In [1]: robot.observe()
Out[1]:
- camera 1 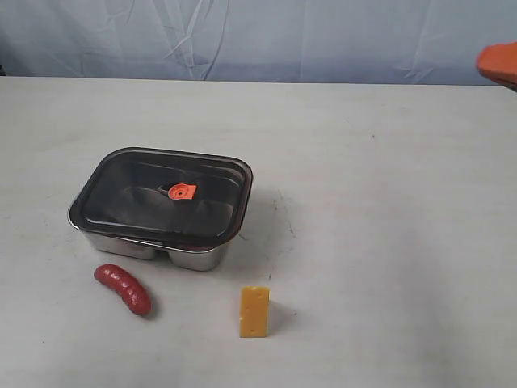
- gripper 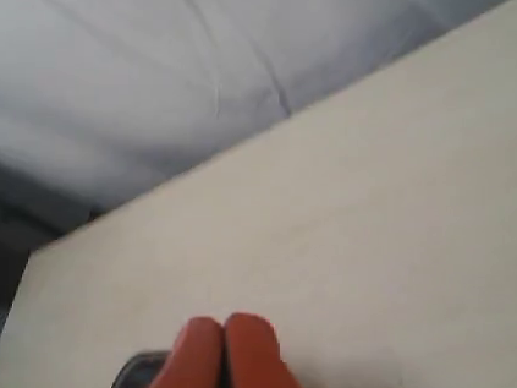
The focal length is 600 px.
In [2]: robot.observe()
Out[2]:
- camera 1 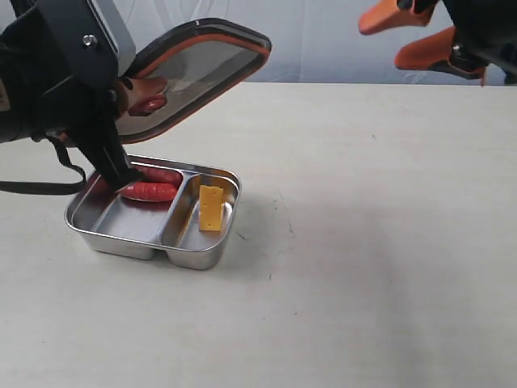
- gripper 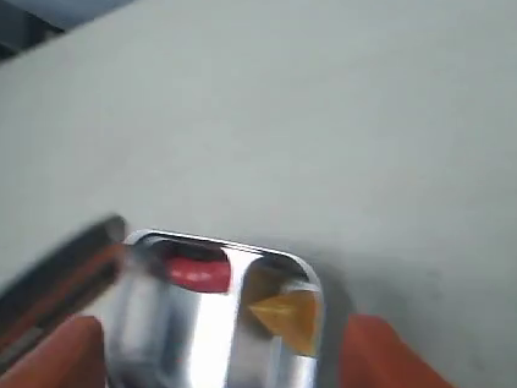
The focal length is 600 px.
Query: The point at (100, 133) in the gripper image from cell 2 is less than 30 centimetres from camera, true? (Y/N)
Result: N
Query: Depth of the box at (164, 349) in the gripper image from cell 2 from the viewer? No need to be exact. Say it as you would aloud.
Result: fifty-six centimetres
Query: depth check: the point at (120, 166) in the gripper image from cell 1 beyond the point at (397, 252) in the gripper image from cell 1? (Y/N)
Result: Y
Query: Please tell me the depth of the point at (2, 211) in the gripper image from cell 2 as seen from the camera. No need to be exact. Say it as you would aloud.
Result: eighty-three centimetres
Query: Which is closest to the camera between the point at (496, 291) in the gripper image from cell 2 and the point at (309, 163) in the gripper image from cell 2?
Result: the point at (496, 291) in the gripper image from cell 2
